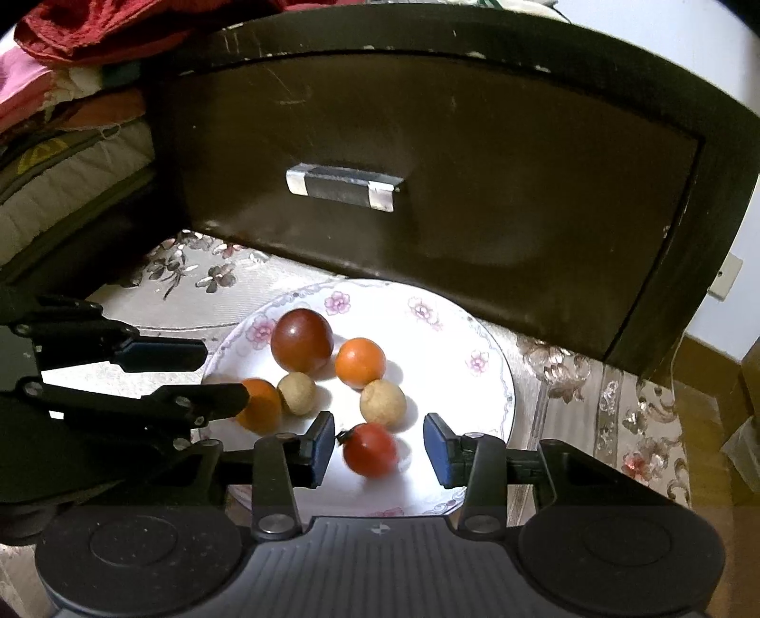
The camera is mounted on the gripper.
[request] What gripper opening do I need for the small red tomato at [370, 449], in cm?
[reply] 2.7
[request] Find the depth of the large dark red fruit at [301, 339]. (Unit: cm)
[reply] 20.4
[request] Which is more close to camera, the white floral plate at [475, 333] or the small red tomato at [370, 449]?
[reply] small red tomato
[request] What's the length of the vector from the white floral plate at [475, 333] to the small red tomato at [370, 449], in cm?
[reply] 10.2
